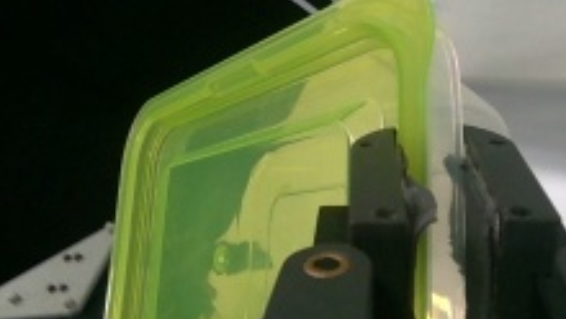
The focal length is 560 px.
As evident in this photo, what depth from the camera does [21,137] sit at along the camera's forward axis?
113.8 cm

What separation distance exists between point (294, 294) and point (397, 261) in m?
0.019

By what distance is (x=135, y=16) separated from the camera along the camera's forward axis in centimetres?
116.5

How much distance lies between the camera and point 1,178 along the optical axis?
1138 millimetres

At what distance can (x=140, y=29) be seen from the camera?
1.173 m

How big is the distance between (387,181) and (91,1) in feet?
3.780

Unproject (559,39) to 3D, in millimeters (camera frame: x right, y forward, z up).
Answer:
(159, 298, 69)

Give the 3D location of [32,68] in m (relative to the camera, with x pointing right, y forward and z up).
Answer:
(-0.455, 1.123, 0.171)

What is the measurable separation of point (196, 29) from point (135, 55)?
0.134 metres

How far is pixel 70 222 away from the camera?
3.913 feet

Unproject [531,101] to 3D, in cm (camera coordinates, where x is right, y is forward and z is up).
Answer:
(14.9, 31.6, 3.5)

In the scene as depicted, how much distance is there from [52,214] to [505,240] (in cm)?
120.6

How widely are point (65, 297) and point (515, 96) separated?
290 mm

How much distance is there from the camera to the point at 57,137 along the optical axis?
3.800 ft

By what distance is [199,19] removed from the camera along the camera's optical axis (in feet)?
3.949

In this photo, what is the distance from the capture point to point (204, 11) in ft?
3.952

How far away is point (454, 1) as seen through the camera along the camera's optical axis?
1.370ft
